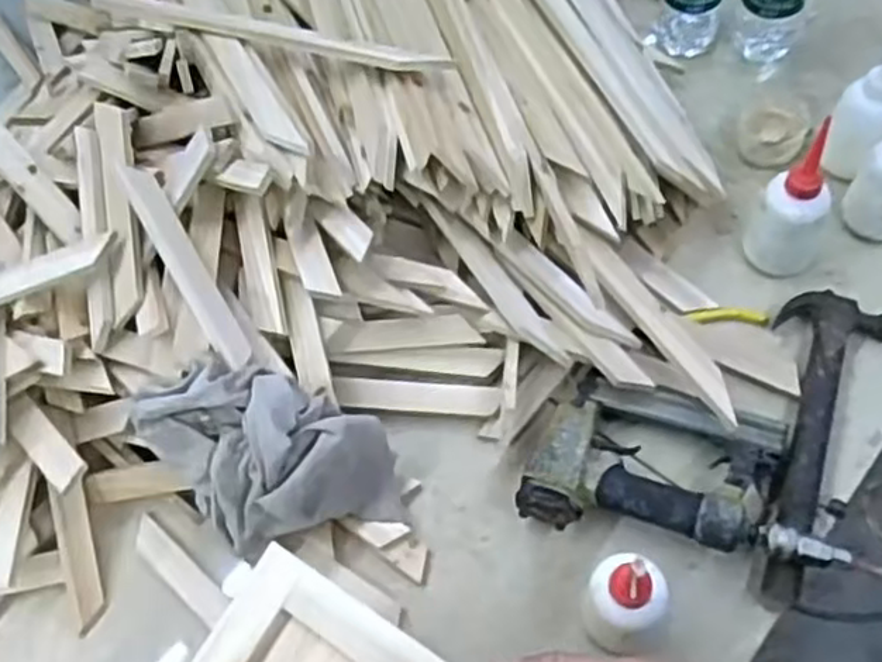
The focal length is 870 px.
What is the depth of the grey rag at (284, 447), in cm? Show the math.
Endpoints: (136, 435), (386, 435)
Real size ~ 20.5 cm
Size in pixels = 386 - 136 = 250 px
Distance = focal length * real size / size in pixels = 870 * 20.5 / 250 = 71.3 cm
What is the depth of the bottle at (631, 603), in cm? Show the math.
Endpoints: (625, 551), (625, 654)
Real size ~ 7.5 cm
Size in pixels = 654 - 551 = 103 px
Distance = focal length * real size / size in pixels = 870 * 7.5 / 103 = 63.3 cm
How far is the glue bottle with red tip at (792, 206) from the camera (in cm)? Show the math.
Endpoints: (826, 117), (773, 276)
Real size ~ 14.7 cm
Size in pixels = sqrt((826 - 773)**2 + (276 - 117)**2) = 168 px
Distance = focal length * real size / size in pixels = 870 * 14.7 / 168 = 76.1 cm
